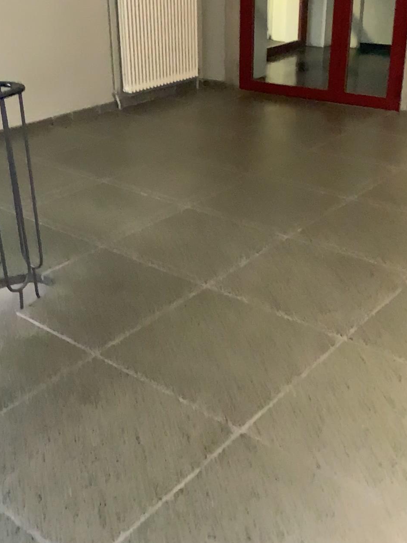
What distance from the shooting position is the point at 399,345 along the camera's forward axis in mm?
2650

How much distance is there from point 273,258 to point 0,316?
4.24 ft

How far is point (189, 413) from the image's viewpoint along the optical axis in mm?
2317

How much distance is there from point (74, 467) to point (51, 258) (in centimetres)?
145

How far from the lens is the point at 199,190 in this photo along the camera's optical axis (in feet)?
13.6

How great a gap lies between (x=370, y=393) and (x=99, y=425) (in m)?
0.92

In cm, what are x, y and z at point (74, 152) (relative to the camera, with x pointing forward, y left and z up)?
(489, 93, 86)

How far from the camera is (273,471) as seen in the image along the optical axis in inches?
81.5

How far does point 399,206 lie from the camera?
3.88 metres

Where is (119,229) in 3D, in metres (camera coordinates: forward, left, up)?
(3.64, 0.45, 0.22)

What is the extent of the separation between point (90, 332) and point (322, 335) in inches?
36.1

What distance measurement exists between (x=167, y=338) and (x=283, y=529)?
1000 millimetres

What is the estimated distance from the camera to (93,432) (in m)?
2.24

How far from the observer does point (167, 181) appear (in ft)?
14.2

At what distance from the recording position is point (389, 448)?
2.14 meters

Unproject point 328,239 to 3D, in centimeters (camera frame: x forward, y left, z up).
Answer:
(349, -63, 17)

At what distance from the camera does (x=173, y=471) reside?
2.08 metres

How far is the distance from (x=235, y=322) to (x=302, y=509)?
0.99 meters
